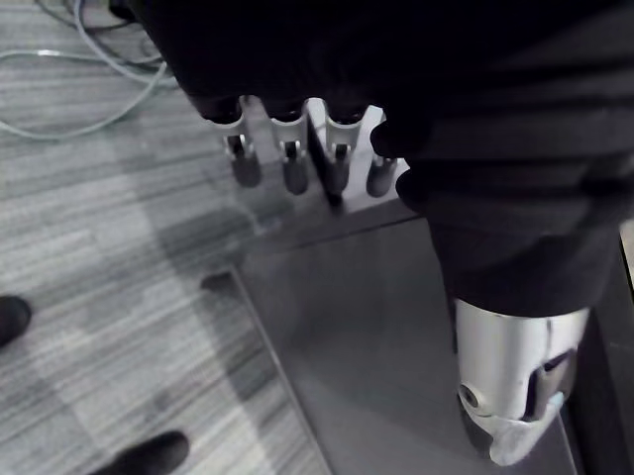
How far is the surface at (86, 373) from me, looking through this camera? The camera depth at the surface at (86, 373) is 51.7 cm.
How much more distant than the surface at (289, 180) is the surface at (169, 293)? The depth of the surface at (169, 293) exceeds that of the surface at (289, 180) by 40.6 cm.
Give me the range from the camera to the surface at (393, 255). The distance from the camera to the surface at (393, 255) is 22.9 cm.
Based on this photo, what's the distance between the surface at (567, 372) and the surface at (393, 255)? The surface at (567, 372) and the surface at (393, 255) sit about 15.4 cm from each other.
